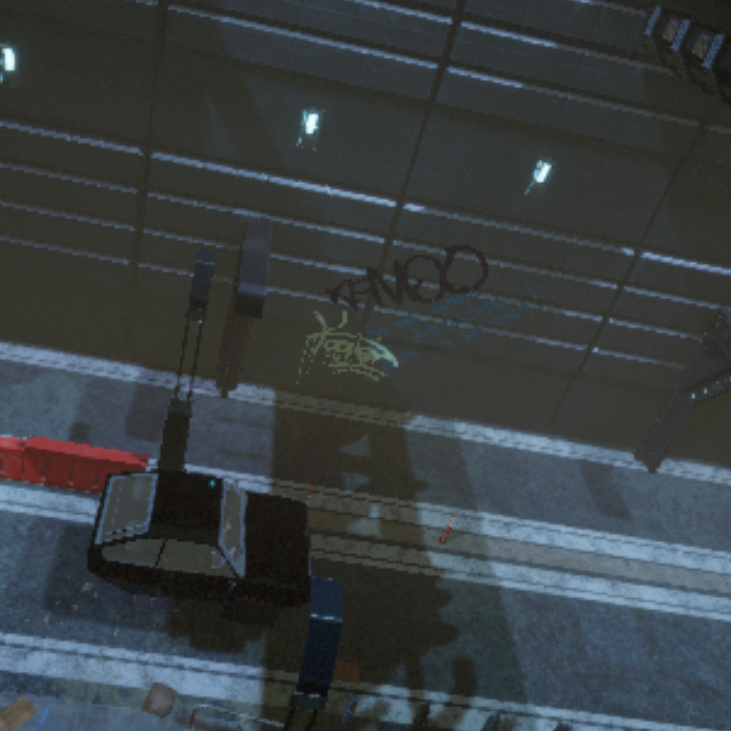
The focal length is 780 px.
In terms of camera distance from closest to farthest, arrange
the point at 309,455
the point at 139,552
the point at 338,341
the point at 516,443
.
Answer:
the point at 139,552 < the point at 309,455 < the point at 338,341 < the point at 516,443

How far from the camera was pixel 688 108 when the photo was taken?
693 inches

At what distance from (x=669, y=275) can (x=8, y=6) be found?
53.5ft

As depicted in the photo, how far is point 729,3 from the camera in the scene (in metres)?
13.2

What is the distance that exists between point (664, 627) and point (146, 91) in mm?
16281

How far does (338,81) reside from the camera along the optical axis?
16.6 meters

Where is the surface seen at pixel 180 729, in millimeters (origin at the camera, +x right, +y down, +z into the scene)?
(-3096, 5999, 12670)

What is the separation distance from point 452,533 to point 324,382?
5.48 m

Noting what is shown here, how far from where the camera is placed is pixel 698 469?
924 inches

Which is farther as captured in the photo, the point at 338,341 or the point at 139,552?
the point at 338,341

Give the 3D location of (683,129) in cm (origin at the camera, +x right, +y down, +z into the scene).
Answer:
(691, -522, 1789)

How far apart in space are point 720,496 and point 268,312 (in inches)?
531

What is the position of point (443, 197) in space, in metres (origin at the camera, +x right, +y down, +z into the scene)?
(1.73, -3.96, 18.52)

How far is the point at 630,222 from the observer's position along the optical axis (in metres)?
19.3

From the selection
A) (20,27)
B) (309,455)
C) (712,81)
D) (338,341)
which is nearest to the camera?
(712,81)

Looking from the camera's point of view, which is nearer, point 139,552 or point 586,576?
point 139,552

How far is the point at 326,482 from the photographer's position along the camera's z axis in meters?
18.6

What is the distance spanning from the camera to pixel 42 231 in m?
17.9

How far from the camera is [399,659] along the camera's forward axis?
49.5 feet

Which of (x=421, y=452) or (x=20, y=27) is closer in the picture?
(x=20, y=27)

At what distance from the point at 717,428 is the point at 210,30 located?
17.4m

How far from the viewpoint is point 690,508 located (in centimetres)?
2177

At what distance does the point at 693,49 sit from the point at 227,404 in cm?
1284
